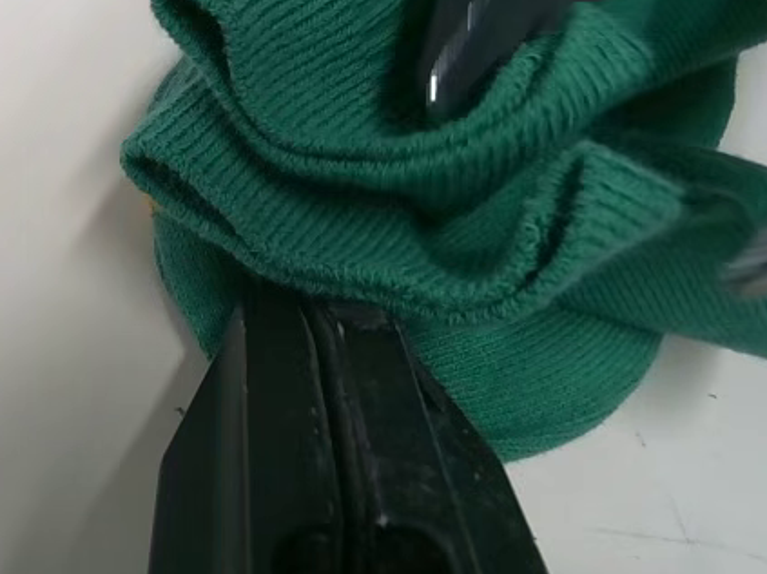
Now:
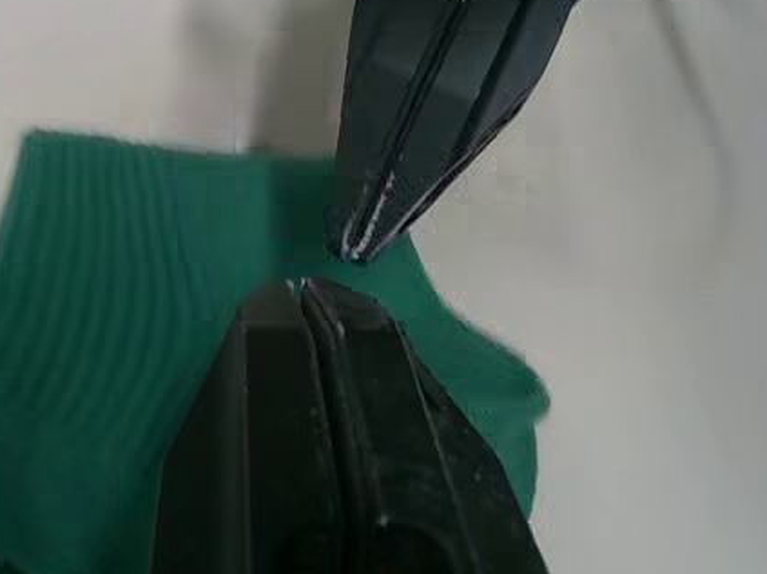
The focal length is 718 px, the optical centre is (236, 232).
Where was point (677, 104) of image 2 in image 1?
out of view
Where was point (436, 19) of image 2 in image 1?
moved
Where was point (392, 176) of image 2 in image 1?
moved
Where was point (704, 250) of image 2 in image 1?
out of view
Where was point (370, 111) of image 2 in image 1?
moved
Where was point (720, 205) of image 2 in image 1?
out of view
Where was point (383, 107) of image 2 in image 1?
moved
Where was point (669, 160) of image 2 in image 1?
out of view
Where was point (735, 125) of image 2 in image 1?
out of view
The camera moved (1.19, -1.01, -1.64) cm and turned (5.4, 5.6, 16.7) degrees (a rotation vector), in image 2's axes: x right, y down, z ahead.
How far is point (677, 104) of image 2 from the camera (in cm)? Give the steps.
In image 1: out of view, so can't triangulate
Depth: about 21.1 cm
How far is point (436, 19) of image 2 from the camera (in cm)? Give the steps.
In image 1: it moved, so can't triangulate
Depth: about 11.0 cm
